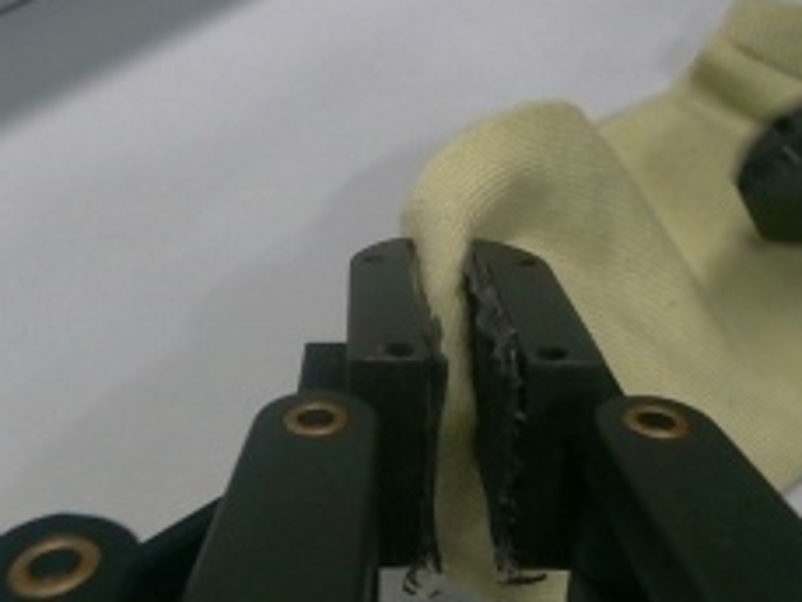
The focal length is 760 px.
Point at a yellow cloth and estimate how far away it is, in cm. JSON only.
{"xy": [761, 330], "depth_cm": 14.3}
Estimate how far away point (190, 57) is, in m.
0.17
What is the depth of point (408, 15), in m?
0.19
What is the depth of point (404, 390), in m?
0.08
